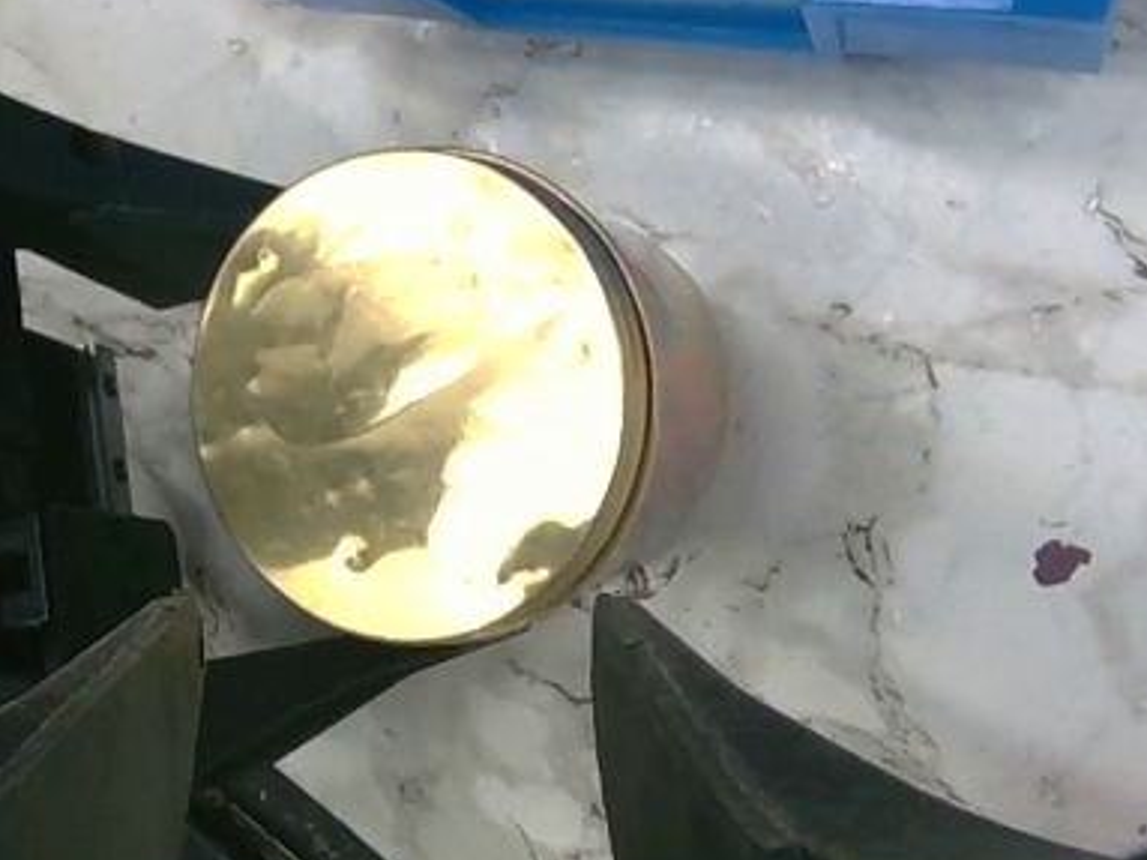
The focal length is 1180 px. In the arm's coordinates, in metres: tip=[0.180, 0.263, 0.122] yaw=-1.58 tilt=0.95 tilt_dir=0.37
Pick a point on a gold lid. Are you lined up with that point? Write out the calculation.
Gold lid: at (417, 352)
Spot straight below the gripper: (647, 560)
Error right in the picture ≈ -0.016 m
Error up in the picture ≈ 0.039 m
Picture right, in the arm's axes = (cos(yaw), sin(yaw)) = (cos(-1.58), sin(-1.58)) = (-0.009, -1.000)
Picture up, in the arm's axes = (-sin(yaw), cos(yaw)) = (1.000, -0.009)
Move = error right × picture right + error up × picture up = -0.016 × (-0.009, -1.000) + 0.039 × (1.000, -0.009) = (0.039, 0.016) m
Target = tip + move = (0.180, 0.263) + (0.039, 0.016) = (0.219, 0.279) m
Length of the move = √(0.039² + 0.016²) = 0.042 m
Lined up (within 0.02 m)? 0.042 ≥ 0.02, so no
